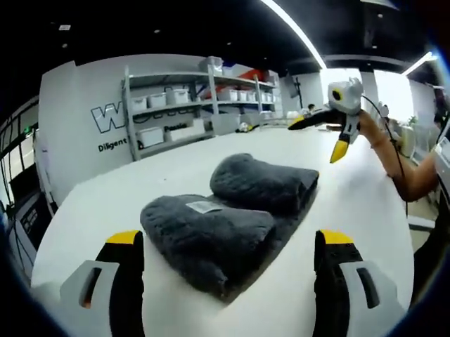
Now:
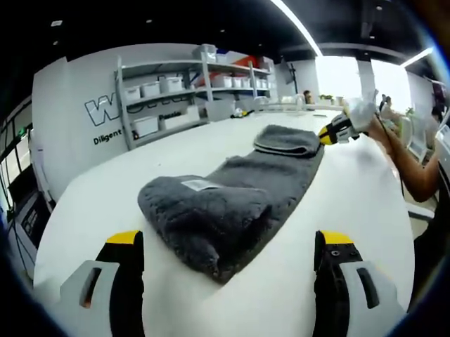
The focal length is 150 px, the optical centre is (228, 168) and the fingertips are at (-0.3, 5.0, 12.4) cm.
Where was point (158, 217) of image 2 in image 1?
[163, 239]
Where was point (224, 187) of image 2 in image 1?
[228, 209]
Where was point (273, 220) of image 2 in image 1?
[277, 241]
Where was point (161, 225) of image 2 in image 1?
[166, 247]
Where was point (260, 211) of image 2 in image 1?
[265, 234]
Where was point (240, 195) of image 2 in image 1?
[246, 218]
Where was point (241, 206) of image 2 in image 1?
[247, 230]
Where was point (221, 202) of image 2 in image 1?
[227, 226]
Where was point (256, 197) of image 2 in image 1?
[261, 220]
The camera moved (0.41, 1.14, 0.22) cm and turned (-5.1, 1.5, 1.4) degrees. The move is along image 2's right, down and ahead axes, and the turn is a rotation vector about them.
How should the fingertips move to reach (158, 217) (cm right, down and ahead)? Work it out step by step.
Same point in image 1: (163, 239)
Lens distortion: too large to triangulate
Estimated depth ≈ 14.2 cm
Right of the camera ≈ -7.5 cm
Down from the camera ≈ 5.3 cm
From the fingertips = (right, down, depth) - fingertips = (-7.5, 5.3, 14.2) - (-0.3, 5.0, 12.4) = (-7.2, 0.3, 1.8) cm
Between the fingers? no
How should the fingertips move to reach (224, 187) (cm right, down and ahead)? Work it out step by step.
Same point in image 1: (228, 209)
Lens distortion: small
With the camera's turn undone = (228, 209) rotated by (5.1, -1.5, -1.4) degrees = (225, 195)
Parallax in y = 195 - 187 = 8 px, too small to triangulate
Estimated depth ≈ 17.9 cm
Right of the camera = (x - centre x) * depth / focal length = (224 - 228) * 17.9 / 150 = -0.5 cm
Down from the camera = (y - centre y) * depth / focal length = (187 - 168) * 17.9 / 150 = 2.3 cm
From the fingertips = (right, down, depth) - fingertips = (-0.5, 2.3, 17.9) - (-0.3, 5.0, 12.4) = (-0.2, -2.7, 5.5) cm
Between the fingers? no
